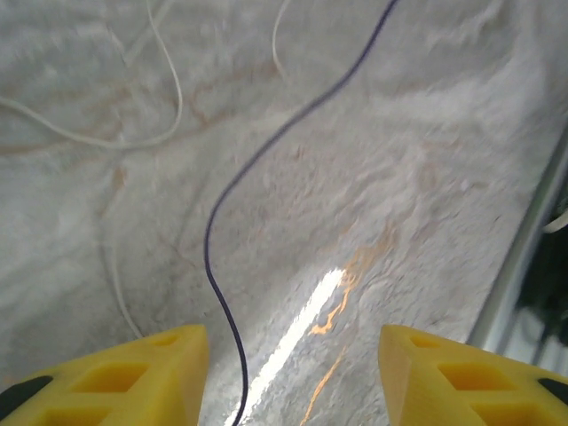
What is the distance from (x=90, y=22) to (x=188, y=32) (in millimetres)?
43

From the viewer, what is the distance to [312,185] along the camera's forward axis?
0.183m

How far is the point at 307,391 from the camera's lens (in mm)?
162

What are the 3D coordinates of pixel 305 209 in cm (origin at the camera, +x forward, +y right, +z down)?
(17.9, 0.9, -0.2)

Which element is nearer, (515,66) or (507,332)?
(507,332)

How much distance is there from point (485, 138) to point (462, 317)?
0.412ft

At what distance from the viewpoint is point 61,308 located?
0.431 feet

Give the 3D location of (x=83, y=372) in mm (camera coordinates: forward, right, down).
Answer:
(66, -39, 31)

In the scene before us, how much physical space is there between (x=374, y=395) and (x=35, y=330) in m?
0.152

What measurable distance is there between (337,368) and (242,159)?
112mm

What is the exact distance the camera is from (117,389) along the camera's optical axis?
0.072m

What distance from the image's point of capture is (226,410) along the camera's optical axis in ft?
0.482

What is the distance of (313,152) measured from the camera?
187 mm

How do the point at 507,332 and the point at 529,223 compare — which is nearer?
the point at 507,332

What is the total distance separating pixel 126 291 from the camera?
14.1 centimetres

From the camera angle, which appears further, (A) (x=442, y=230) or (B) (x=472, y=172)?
(B) (x=472, y=172)

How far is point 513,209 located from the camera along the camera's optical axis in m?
0.242

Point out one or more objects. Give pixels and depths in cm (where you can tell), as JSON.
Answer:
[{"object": "marbled desk", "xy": [417, 177], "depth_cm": 21.2}, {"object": "single dark purple wire", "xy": [208, 241]}]
